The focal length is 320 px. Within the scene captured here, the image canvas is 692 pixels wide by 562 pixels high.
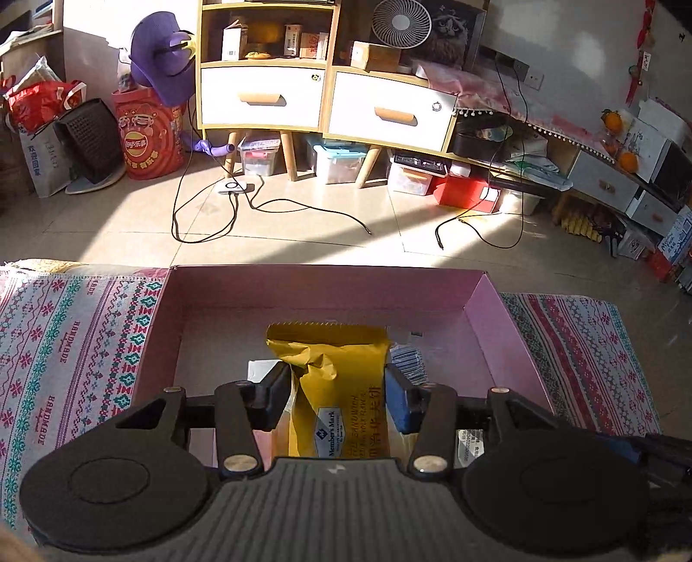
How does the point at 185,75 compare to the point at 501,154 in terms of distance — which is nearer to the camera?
the point at 185,75

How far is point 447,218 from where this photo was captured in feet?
3.261

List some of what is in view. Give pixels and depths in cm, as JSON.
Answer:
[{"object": "pink box", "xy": [498, 316], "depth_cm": 23.0}]

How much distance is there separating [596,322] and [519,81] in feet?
3.388

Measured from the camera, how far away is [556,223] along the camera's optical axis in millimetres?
1142

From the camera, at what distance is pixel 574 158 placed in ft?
2.820

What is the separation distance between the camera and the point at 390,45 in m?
0.741

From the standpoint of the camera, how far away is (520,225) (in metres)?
1.074

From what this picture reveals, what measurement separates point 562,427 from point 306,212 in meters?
0.908

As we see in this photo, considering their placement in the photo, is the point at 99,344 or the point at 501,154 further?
the point at 501,154

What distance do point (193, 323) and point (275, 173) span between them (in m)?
0.925

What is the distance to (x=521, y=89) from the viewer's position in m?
0.804

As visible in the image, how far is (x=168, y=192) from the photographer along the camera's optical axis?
2.966 feet

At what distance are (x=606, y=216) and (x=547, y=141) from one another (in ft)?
2.135

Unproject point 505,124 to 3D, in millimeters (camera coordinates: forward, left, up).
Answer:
(802, -527, 535)

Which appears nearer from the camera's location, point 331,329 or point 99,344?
point 331,329

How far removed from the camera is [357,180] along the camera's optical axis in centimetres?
103.0

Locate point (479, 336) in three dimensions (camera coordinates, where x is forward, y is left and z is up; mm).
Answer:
(252, -121, -34)
